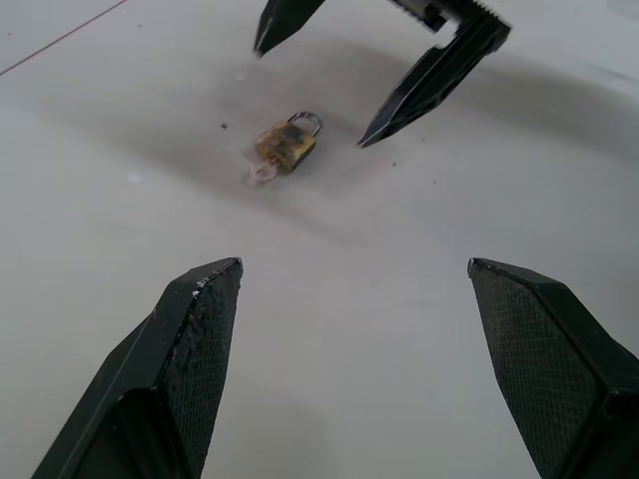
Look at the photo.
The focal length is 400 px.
Operator: What is the depth value of the point at (150, 131)? I need it in cm. Answer in JSON.
Robot: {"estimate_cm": 20.3}
Operator: Any idea how far the point at (562, 359) is from the point at (202, 463)? I need it in cm. Answer in JSON.
Robot: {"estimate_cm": 6.6}
Operator: Can you tell how far the point at (351, 222) is from the camera? I need it in cm. Answer in JSON.
Robot: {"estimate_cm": 19.3}
Operator: Estimate how far from the lens the point at (582, 459) is. I need it in cm. Answer in JSON.
Robot: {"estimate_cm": 6.2}
Operator: how far away is the point at (593, 320) from the camera in this shot
I need it in cm. Answer in JSON.
Robot: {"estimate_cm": 6.7}
Operator: What distance separates the point at (150, 131) from the point at (582, 459)? I need it in cm. Answer in JSON.
Robot: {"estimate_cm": 21.4}
